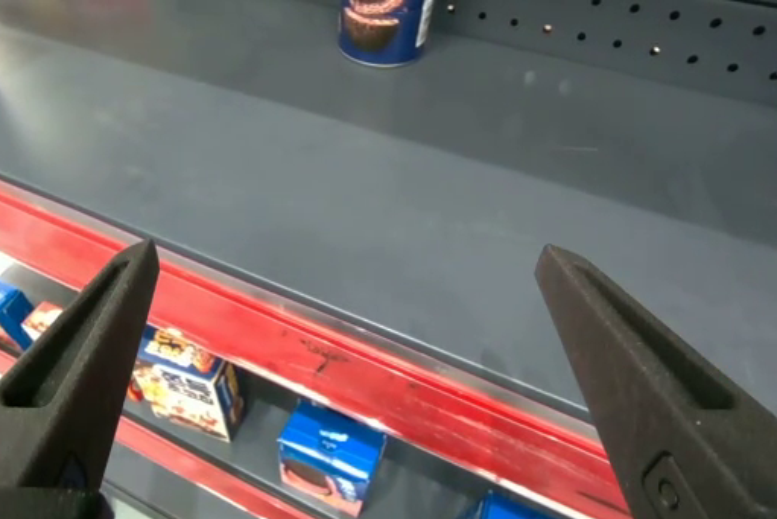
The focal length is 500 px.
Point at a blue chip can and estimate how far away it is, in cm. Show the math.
Pixel: (383, 25)
Edges: (339, 33), (426, 33)
Span in the image = 426 − 339 = 87 px
True span ≈ 6.3 cm
Distance from the camera = focal length × true span ÷ span in the image = 500 × 6.3 ÷ 87 = 36.2 cm
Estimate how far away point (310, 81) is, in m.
0.358
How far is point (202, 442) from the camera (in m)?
0.586
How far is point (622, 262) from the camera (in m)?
0.271
